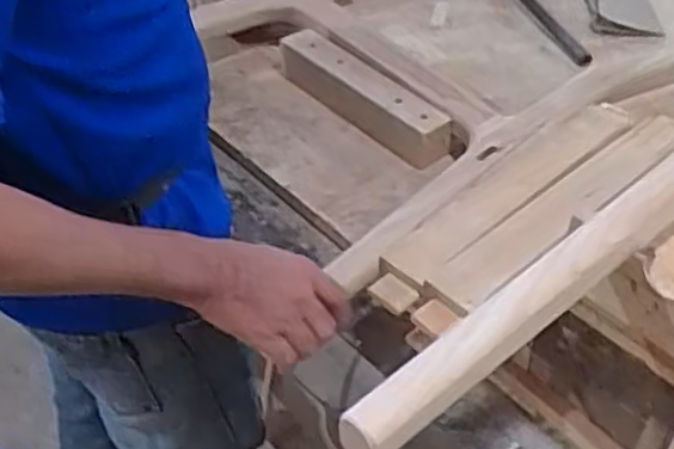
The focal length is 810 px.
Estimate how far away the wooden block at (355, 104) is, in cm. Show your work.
Edge pixels: (279, 44), (449, 152)
True size ≈ 25.3 cm
Apparent size = √((449 − 279)² + (152 − 44)²) = 201 px
Depth = focal length × true size / apparent size = 810 × 25.3 / 201 = 102.0 cm
